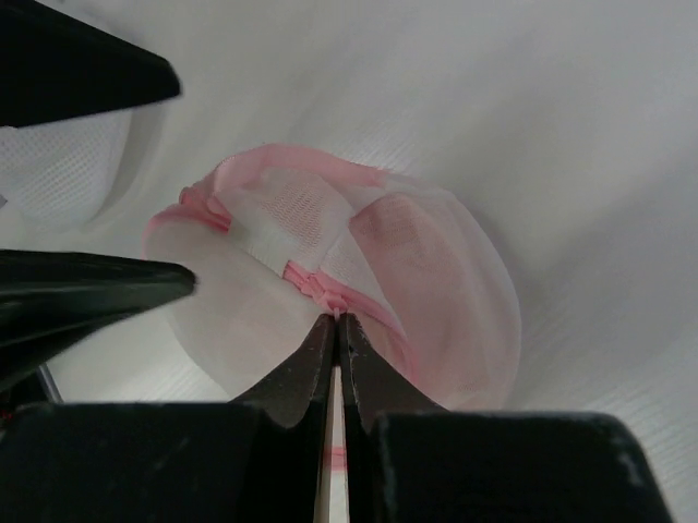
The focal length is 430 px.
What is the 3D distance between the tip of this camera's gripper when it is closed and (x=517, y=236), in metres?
0.121

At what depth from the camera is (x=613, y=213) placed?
203 millimetres

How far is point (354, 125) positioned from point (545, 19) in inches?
4.51

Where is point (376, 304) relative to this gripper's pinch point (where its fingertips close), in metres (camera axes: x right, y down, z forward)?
(0.013, -0.007, -0.007)

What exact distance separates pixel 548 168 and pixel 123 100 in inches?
7.52

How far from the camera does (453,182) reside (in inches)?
9.26

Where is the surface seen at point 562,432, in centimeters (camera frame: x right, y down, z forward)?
(1.7, 1.3, 3.3)

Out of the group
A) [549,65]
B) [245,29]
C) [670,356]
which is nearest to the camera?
[670,356]

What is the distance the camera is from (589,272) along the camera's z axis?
0.206 metres

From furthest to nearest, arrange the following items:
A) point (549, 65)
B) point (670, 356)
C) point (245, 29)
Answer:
point (245, 29) > point (549, 65) > point (670, 356)

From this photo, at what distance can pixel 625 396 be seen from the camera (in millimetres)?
199

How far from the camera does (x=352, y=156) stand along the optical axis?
10.28 inches

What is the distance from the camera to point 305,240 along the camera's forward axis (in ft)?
0.470

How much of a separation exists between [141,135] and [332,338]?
0.302 metres

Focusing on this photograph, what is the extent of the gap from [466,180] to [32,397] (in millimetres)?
430

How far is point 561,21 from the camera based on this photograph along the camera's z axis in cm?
21.3

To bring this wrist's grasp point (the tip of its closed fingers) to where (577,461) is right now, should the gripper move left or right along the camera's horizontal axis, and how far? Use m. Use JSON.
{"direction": "right", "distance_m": 0.021}

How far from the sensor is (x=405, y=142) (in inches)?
9.74

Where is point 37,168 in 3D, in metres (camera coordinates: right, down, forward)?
(-0.221, -0.069, 0.300)

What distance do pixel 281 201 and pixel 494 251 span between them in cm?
12.4

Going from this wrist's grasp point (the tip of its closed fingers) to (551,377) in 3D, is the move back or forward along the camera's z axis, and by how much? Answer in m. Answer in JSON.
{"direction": "forward", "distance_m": 0.064}

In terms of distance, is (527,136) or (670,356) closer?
(670,356)

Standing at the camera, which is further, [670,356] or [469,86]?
[469,86]

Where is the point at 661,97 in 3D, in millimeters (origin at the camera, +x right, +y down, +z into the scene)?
(144, -78, 195)

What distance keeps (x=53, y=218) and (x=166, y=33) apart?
0.557ft

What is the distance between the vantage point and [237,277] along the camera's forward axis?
0.151 metres

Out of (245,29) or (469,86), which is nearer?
(469,86)
